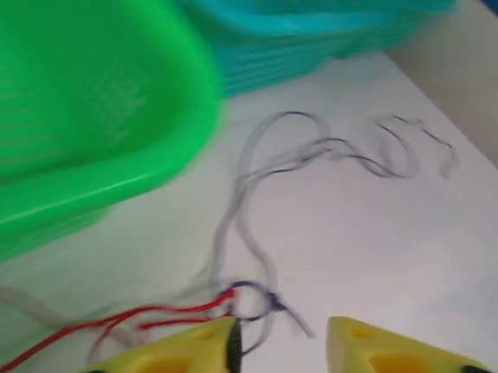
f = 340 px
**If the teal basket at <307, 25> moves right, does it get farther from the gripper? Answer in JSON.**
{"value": true}

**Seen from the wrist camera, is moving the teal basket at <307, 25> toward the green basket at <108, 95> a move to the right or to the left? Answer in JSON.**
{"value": "left"}

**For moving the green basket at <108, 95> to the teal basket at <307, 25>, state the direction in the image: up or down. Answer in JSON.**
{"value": "up"}

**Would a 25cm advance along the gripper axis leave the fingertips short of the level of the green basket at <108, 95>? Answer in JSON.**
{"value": false}

